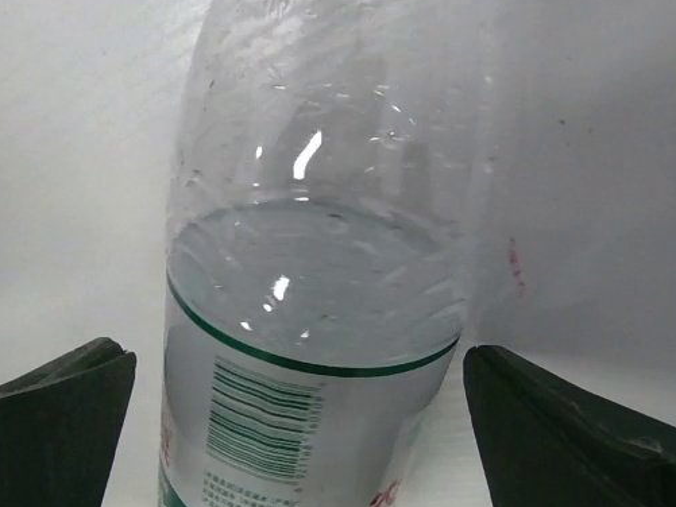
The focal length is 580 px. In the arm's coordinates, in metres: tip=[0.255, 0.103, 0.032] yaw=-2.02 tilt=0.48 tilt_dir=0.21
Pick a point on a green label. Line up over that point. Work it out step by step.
Green label: at (312, 367)
Where the gripper would land: (296, 353)
Gap right in the picture ≈ 0.012 m
Gap up in the picture ≈ 0.017 m (measured parallel to the ground, though from here the point appears below the landing spot)
Picture right, in the arm's axes = (cos(yaw), sin(yaw)) = (cos(-2.02), sin(-2.02)) = (-0.434, -0.901)
Picture up, in the arm's axes = (-sin(yaw), cos(yaw)) = (0.901, -0.434)
Move = gap right * picture right + gap up * picture up = 0.012 * (-0.434, -0.901) + 0.017 * (0.901, -0.434) = (0.010, -0.018) m
Goal = tip + move = (0.255, 0.103) + (0.010, -0.018) = (0.265, 0.085) m
Distance to move = sqrt(0.010^2 + (-0.018)^2) = 0.021 m
Lined up before moving (within 0.02 m)? 0.021 >= 0.02, so no
